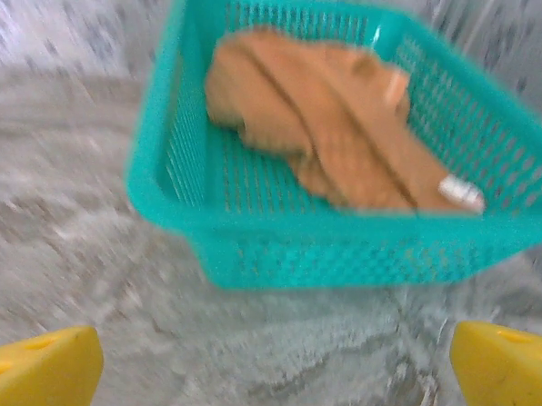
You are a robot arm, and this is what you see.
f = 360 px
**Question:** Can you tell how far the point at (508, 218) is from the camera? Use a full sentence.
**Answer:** The camera sees the point at (508, 218) at a depth of 16.5 cm.

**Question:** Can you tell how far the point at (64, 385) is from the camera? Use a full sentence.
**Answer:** The camera sees the point at (64, 385) at a depth of 8.0 cm.

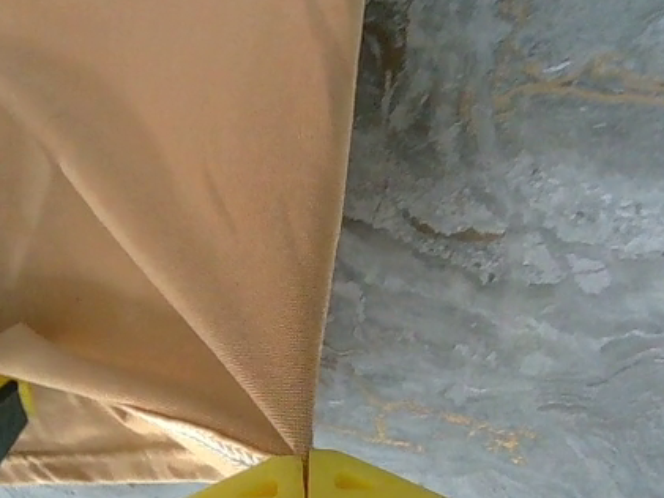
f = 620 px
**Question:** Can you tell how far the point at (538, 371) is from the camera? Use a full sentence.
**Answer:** The camera sees the point at (538, 371) at a depth of 23.3 cm.

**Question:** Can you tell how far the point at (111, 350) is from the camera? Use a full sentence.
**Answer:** The camera sees the point at (111, 350) at a depth of 24.9 cm.

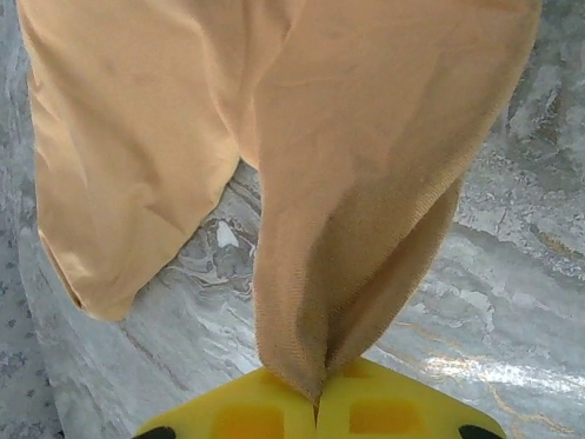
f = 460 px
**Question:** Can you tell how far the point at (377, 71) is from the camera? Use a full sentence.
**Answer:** The camera sees the point at (377, 71) at a depth of 17.5 cm.

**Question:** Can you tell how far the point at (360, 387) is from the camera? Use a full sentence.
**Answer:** The camera sees the point at (360, 387) at a depth of 7.4 cm.

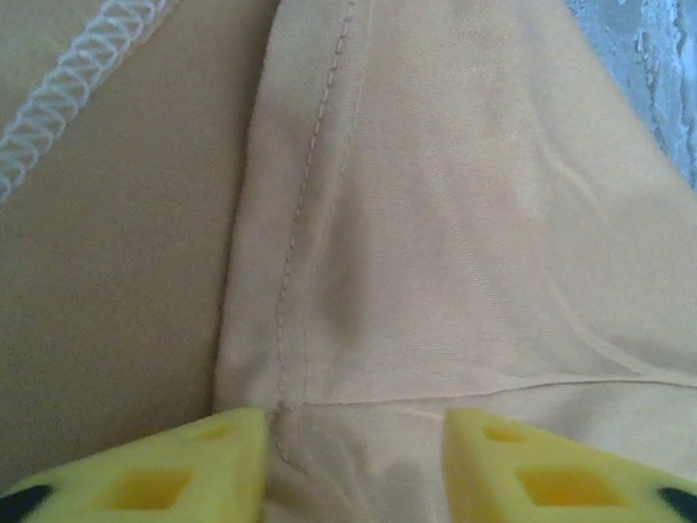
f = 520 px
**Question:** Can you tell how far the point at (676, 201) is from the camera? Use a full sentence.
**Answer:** The camera sees the point at (676, 201) at a depth of 17.9 cm.

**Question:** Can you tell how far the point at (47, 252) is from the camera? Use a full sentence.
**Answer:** The camera sees the point at (47, 252) at a depth of 7.5 cm.

